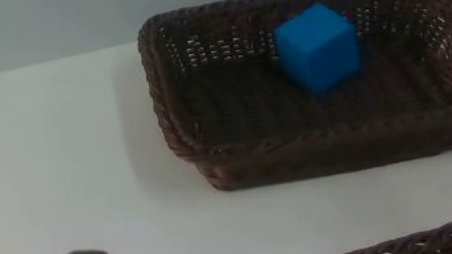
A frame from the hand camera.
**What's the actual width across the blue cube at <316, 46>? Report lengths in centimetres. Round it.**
7 centimetres.

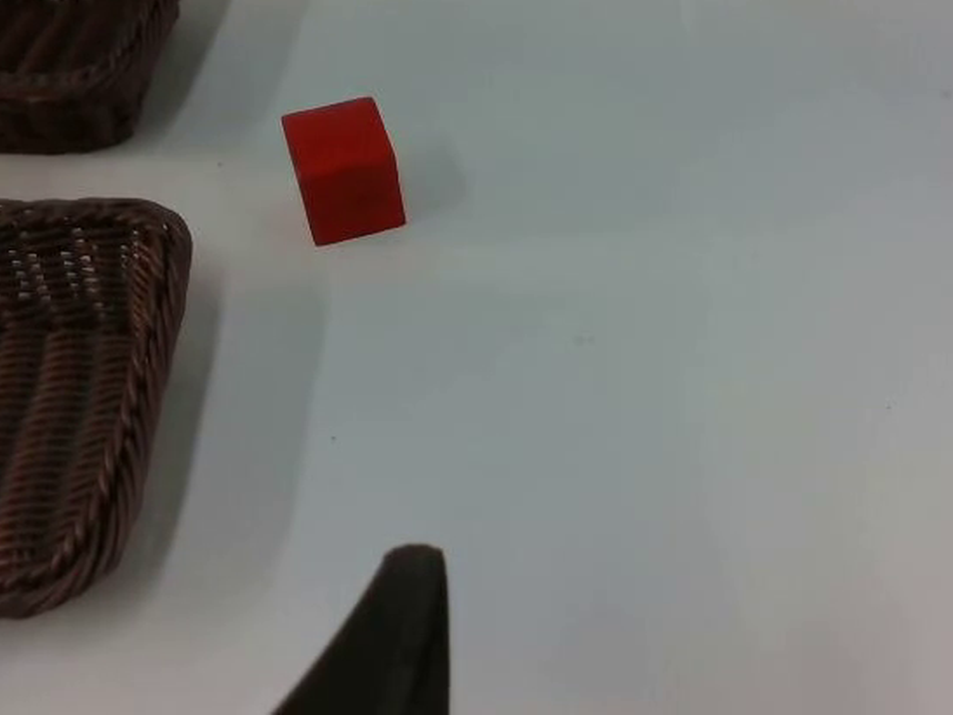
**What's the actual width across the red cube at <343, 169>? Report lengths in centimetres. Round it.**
5 centimetres.

